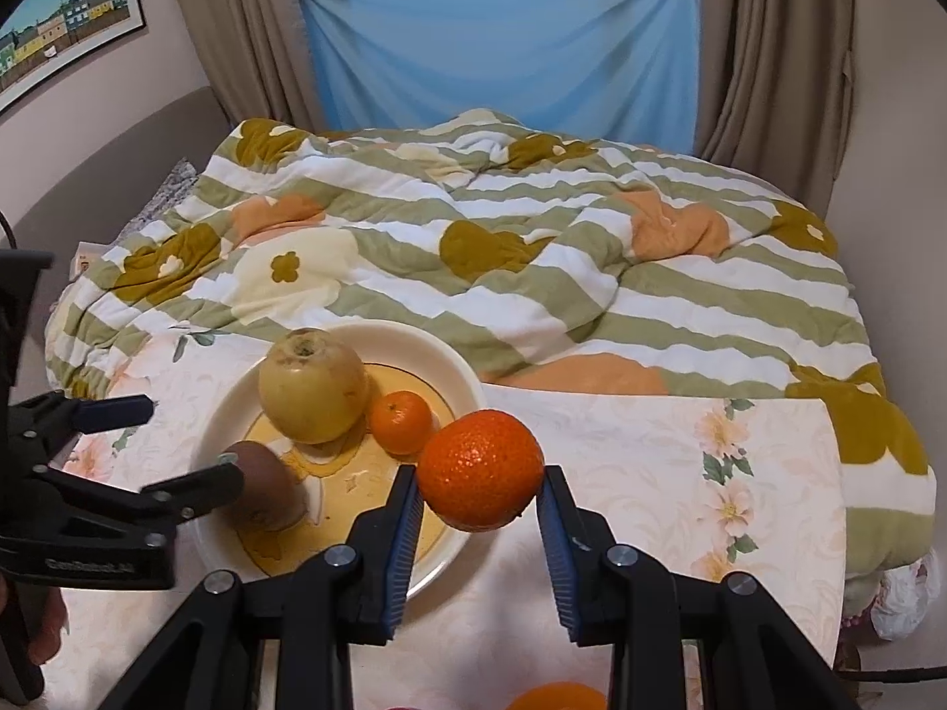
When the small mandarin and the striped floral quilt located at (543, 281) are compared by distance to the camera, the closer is the small mandarin.
